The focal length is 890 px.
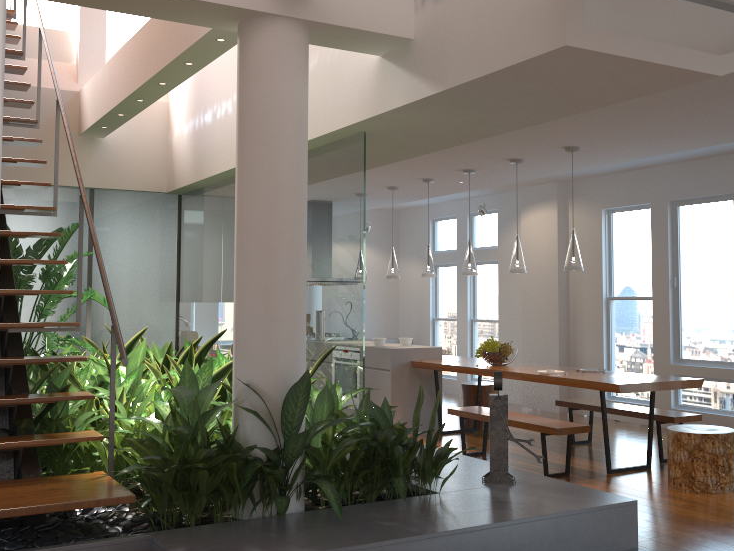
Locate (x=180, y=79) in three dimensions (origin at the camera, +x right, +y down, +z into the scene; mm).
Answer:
(-1188, -1254, 5705)

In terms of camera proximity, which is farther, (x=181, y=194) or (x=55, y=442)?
(x=181, y=194)

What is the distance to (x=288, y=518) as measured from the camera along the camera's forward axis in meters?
3.84

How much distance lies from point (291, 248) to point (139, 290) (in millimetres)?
4381

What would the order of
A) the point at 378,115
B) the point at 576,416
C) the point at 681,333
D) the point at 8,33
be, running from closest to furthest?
1. the point at 378,115
2. the point at 8,33
3. the point at 681,333
4. the point at 576,416

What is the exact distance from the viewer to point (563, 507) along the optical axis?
156 inches

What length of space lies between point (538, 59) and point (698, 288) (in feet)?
19.4

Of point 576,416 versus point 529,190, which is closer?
point 576,416

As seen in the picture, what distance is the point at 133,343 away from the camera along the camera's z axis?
6600 millimetres

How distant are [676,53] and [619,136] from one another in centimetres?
297

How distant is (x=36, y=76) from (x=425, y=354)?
4.38 m

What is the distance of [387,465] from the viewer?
14.0 feet

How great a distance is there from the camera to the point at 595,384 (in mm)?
6486

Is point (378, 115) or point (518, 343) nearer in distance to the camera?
point (378, 115)

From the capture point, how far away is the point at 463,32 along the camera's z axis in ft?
12.9

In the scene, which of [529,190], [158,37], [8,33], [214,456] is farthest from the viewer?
[529,190]

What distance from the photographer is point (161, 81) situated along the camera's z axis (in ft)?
18.9

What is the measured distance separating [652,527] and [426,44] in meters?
3.01

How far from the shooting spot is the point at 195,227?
7.79 metres

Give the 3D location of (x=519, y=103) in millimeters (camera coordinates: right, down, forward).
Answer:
(751, -848, 4307)

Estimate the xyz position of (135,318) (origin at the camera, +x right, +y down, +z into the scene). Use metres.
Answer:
(-2.04, 0.38, 8.02)

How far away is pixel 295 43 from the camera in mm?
4031

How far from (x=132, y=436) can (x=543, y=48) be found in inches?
106
